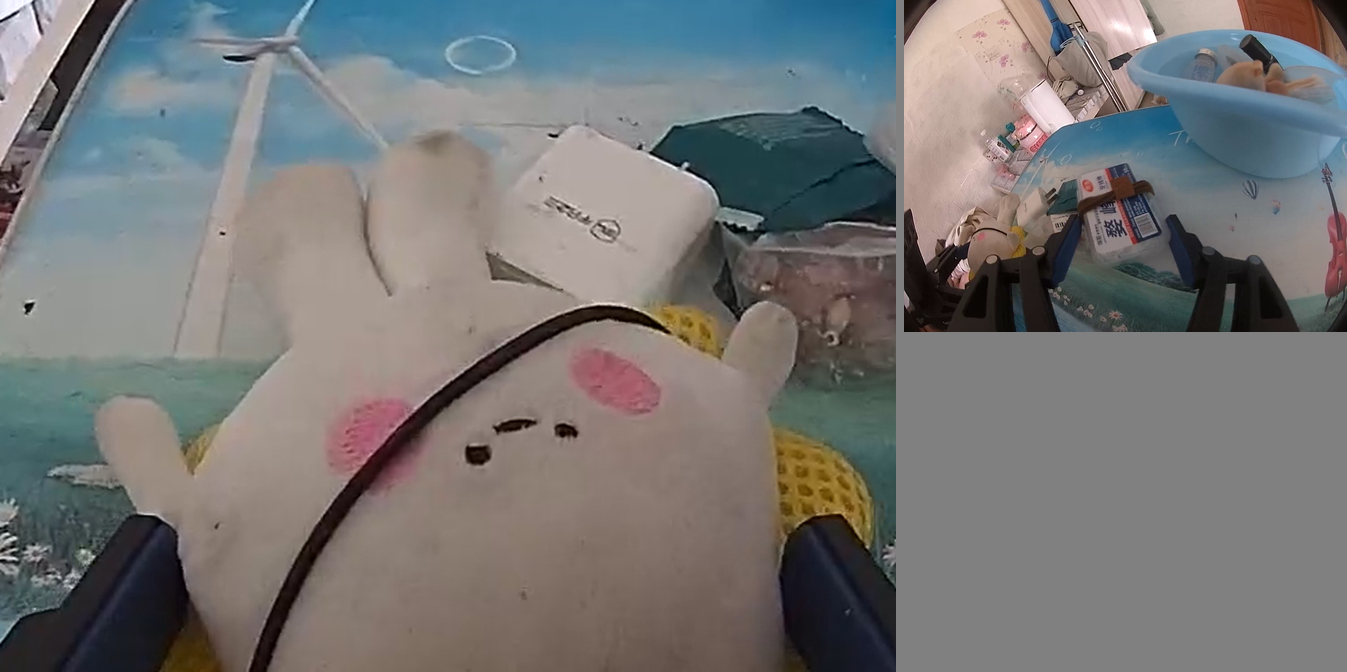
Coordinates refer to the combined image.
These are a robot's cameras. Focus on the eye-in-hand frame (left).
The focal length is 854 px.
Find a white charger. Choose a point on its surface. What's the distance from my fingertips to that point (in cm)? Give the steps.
Where the fingertips would meet: pixel (477, 518), depth ≈ 13.1 cm
White charger: pixel (607, 215), depth ≈ 16.8 cm
Ahead = object depth - fingertip depth = 16.8 - 13.1 = 3.7 cm
Right of the fingertips ≈ 2.6 cm
Down from the fingertips ≈ -5.1 cm
Distance = √(ahead² + right² + down²) = √(3.7² + 2.6² + (-5.1)²) = 6.8 cm
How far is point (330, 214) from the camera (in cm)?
14.5
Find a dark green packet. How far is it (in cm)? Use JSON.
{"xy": [767, 167], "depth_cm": 20.6}
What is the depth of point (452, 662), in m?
0.082
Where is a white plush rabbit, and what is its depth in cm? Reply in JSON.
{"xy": [504, 548], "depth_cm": 8.7}
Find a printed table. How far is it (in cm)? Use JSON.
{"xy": [338, 62], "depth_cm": 24.6}
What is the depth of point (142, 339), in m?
0.175
